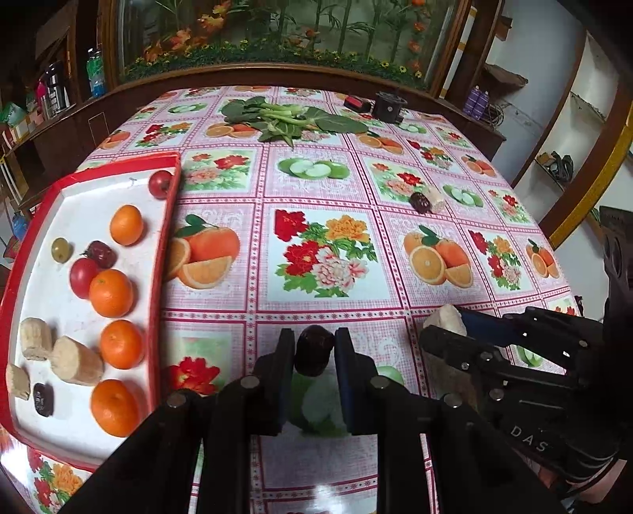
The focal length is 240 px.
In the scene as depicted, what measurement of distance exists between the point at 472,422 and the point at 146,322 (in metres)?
0.192

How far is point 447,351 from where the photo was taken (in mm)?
114

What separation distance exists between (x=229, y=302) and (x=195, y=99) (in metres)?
0.501

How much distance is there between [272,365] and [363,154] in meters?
0.321

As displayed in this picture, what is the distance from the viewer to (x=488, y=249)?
0.840 ft

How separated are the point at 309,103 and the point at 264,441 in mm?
558

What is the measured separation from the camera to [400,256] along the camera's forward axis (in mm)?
219

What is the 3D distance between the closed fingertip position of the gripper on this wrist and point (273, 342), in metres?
0.039

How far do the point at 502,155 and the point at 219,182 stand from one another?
182.8cm

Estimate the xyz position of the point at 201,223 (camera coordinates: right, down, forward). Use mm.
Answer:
(-103, -45, 203)

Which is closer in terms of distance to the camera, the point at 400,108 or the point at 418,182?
the point at 418,182

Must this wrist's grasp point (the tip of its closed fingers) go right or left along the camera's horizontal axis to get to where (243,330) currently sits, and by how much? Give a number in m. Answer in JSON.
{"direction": "left", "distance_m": 0.047}

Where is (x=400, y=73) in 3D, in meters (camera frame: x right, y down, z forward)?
(0.473, -1.082, 0.928)

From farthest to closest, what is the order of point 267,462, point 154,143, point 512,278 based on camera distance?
point 154,143, point 512,278, point 267,462

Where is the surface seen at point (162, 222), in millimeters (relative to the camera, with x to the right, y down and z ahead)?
(-116, -39, 159)

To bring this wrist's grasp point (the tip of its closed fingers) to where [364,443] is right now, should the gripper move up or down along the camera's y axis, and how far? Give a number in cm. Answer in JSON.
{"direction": "down", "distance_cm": 7.5}

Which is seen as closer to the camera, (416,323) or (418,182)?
(416,323)

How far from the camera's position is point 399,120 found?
1.428ft

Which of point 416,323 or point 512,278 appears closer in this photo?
point 416,323

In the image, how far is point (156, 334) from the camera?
128 mm

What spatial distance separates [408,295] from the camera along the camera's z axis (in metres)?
0.195

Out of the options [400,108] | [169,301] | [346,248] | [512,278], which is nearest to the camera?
[169,301]

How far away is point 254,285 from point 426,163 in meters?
0.352

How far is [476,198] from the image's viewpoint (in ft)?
1.054

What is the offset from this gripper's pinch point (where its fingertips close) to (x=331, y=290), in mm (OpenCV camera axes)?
(14, -21, 55)

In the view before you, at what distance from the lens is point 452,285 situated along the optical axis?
0.210m

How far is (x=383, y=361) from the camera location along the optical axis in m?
0.160
